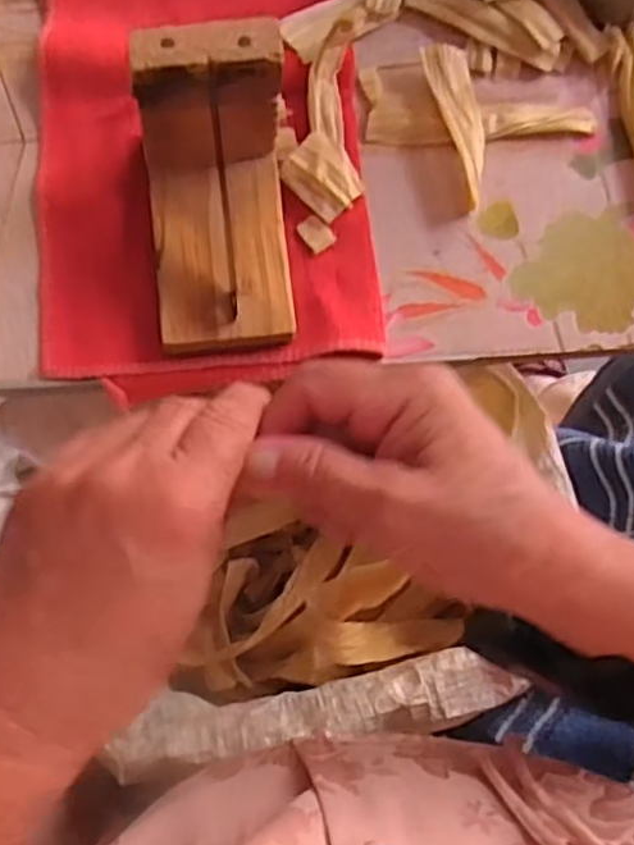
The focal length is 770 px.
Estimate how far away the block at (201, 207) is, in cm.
32.7
